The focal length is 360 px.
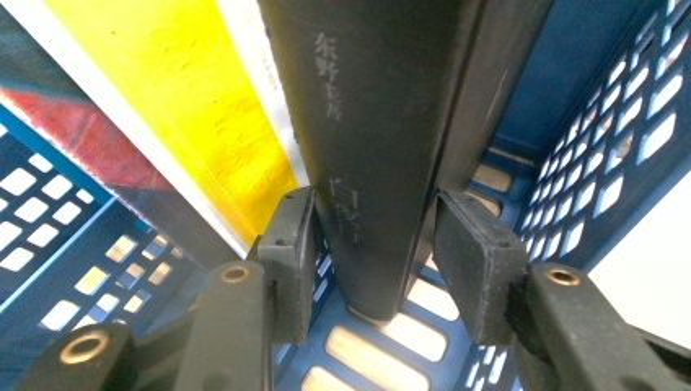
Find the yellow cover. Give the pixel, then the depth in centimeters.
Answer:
(186,98), 10.6 centimeters

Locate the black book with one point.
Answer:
(375, 123)

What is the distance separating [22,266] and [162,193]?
0.153 metres

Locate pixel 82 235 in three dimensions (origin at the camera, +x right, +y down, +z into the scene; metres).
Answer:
(-0.108, 0.017, 0.144)

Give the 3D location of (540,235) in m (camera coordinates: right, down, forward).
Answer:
(0.087, 0.018, 0.157)

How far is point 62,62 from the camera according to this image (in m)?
0.088

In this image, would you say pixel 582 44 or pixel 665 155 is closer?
pixel 665 155

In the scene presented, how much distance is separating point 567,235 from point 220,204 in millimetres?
126

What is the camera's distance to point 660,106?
9.9 centimetres

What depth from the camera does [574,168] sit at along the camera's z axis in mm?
154

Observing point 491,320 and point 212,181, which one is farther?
point 212,181

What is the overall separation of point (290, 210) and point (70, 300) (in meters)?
0.129

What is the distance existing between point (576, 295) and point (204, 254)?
152 mm

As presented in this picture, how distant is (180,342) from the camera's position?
0.064 metres

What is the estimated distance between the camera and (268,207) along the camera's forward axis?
159 millimetres

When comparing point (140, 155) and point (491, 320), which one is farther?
point (140, 155)

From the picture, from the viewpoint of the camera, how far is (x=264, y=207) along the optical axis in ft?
0.514

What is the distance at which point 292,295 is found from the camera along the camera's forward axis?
7.5 centimetres

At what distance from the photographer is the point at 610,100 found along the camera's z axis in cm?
15.0
